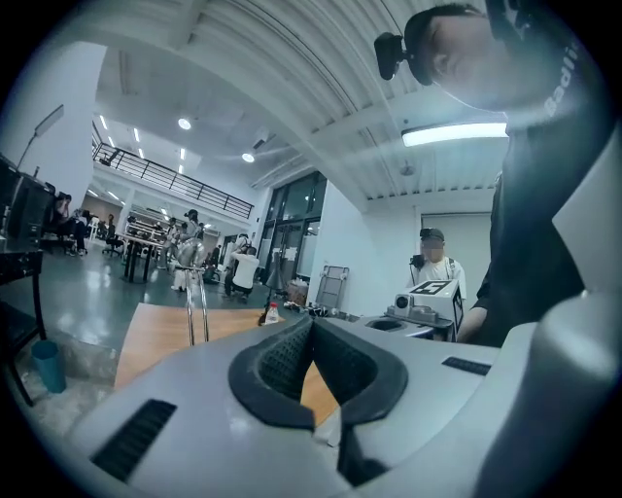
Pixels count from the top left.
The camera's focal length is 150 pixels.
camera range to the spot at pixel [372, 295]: 2.61 m
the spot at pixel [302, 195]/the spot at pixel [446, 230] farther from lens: The spot at pixel [302, 195]
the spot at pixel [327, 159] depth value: 1.87 m
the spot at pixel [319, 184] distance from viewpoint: 4.90 m
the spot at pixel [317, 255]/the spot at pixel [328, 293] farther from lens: The spot at pixel [317, 255]
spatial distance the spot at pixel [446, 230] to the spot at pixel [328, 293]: 2.65 m
